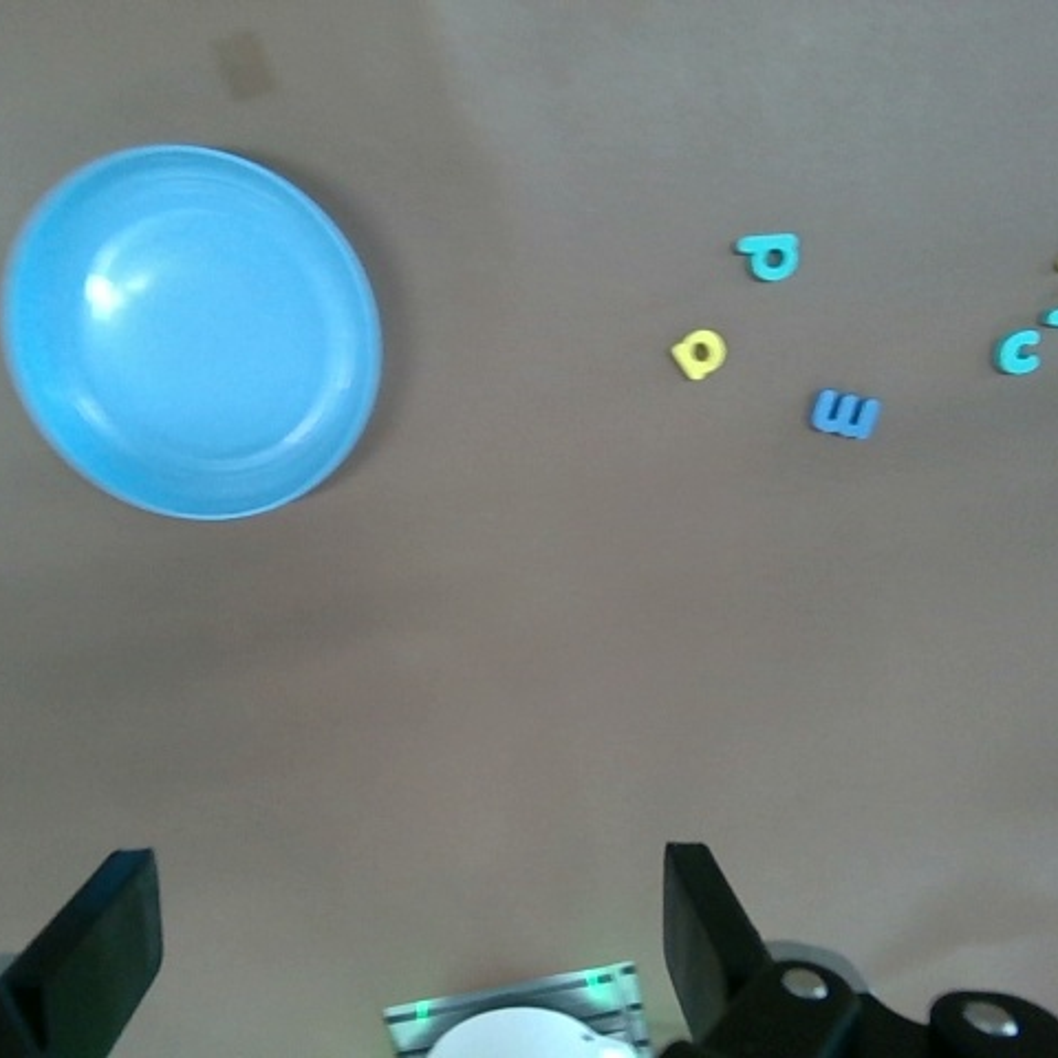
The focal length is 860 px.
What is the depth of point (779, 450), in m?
0.512
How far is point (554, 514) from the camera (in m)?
0.521
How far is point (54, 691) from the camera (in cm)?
55.1
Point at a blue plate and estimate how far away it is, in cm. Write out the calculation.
Location: (190, 320)
Edges: (3, 332), (378, 332)
Size in the image = 378 − 3 = 375 px
Physical size ≈ 19.8 cm
Distance = focal length × physical size ÷ size in the image = 860 × 19.8 ÷ 375 = 45.4 cm
